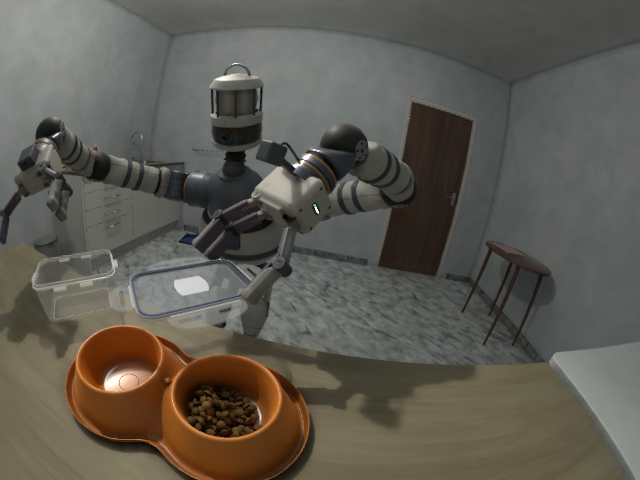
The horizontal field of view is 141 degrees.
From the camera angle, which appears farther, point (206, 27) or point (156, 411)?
point (206, 27)

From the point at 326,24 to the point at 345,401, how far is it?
3.164 metres

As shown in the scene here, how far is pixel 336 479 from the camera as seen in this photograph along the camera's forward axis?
0.155m

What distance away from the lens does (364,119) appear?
2591 millimetres

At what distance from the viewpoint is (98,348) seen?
19.2 cm

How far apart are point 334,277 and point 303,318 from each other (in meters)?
0.834

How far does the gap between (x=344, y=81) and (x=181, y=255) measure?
2.565 metres

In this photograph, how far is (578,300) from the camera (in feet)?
3.974

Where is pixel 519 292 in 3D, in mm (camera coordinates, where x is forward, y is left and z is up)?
(1975, -1945, -512)

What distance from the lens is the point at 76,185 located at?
141.6 centimetres

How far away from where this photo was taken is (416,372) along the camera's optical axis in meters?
0.302

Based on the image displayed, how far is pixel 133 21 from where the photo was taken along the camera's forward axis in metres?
1.619

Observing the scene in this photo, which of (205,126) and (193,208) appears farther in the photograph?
(193,208)

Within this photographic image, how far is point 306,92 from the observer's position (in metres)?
2.550

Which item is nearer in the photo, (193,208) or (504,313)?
(504,313)

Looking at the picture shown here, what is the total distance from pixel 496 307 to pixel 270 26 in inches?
160.66

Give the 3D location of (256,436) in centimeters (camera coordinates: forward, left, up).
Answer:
(15.4, 4.8, -15.0)

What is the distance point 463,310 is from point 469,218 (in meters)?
1.180

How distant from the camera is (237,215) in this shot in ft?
1.073

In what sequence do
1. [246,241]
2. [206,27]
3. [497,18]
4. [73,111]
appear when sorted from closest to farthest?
[246,241], [497,18], [73,111], [206,27]

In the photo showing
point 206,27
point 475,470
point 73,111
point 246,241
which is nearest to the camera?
point 475,470

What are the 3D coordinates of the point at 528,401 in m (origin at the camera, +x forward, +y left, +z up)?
(0.233, -0.296, -0.230)

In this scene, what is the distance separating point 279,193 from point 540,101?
3.080 metres
